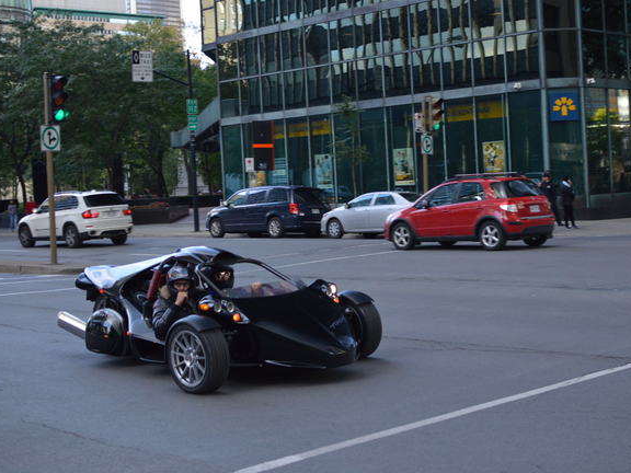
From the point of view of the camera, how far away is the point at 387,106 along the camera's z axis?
4019 cm

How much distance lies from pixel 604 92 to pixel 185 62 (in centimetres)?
3740

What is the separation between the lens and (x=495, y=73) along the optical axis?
3621cm

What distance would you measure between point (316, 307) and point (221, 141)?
40516 mm

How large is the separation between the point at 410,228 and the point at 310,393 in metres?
15.9

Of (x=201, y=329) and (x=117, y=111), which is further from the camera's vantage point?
(x=117, y=111)

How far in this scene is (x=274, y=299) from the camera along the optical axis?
8442mm

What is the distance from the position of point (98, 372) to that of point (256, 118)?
37.3m

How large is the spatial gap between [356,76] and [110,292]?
3273 cm

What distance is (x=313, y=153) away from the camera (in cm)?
4341

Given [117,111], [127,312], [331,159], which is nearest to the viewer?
[127,312]

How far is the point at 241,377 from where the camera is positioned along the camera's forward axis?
28.9 feet

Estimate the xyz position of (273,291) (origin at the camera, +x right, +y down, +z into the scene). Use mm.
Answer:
(-376, 493, 8582)

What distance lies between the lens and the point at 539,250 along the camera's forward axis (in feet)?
70.8

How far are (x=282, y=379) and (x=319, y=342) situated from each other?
0.72m

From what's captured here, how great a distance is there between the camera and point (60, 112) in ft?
66.4

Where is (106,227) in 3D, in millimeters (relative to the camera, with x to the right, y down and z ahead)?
(-6783, -303, 31368)

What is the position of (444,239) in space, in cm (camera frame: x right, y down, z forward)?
(308, 7, 2300)

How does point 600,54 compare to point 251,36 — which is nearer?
point 600,54

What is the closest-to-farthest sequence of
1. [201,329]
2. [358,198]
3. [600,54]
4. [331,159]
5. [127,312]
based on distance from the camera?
1. [201,329]
2. [127,312]
3. [358,198]
4. [600,54]
5. [331,159]

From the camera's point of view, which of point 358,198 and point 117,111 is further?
point 117,111

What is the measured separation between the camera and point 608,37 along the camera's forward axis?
36077 millimetres

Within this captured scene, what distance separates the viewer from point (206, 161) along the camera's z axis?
8003 centimetres
